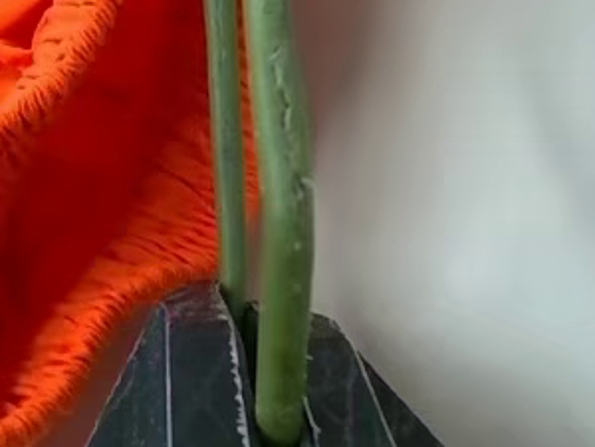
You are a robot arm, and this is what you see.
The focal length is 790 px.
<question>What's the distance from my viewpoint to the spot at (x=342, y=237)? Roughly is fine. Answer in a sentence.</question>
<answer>The z-distance from the camera to the spot at (x=342, y=237) is 0.11 m.</answer>
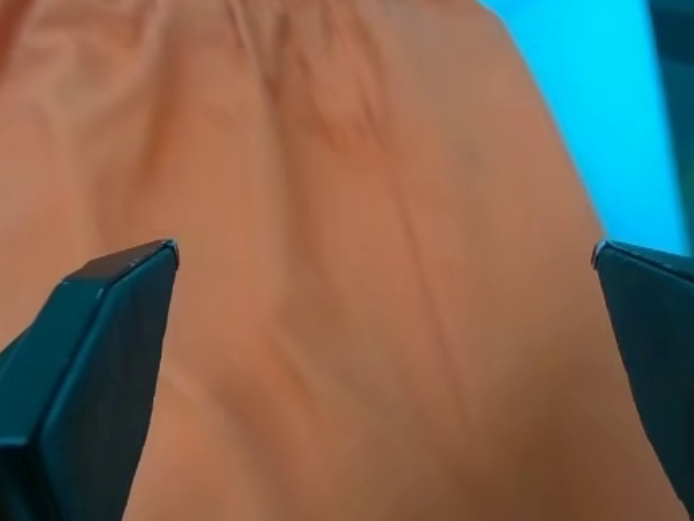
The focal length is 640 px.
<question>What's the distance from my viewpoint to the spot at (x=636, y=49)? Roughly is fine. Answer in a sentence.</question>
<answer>The z-distance from the camera to the spot at (x=636, y=49) is 0.25 m.</answer>
